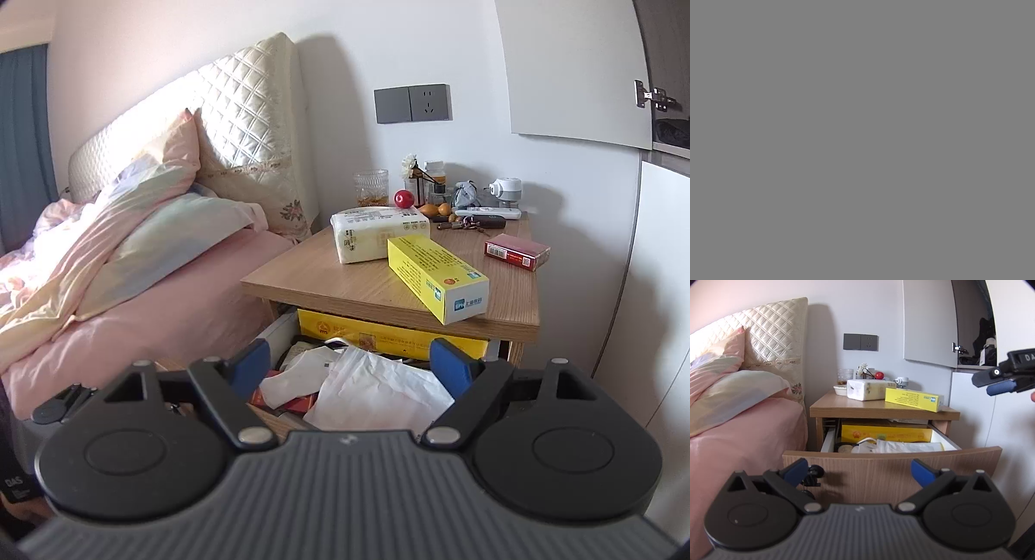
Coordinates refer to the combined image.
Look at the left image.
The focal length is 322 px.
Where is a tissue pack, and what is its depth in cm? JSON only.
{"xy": [380, 232], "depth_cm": 45.2}
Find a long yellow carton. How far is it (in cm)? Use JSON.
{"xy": [436, 276], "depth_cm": 31.9}
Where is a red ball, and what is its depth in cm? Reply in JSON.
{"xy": [403, 198], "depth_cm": 48.8}
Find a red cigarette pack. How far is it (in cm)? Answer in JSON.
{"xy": [515, 252], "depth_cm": 39.7}
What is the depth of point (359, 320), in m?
0.442
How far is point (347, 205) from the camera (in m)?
0.853
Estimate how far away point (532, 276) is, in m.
0.372
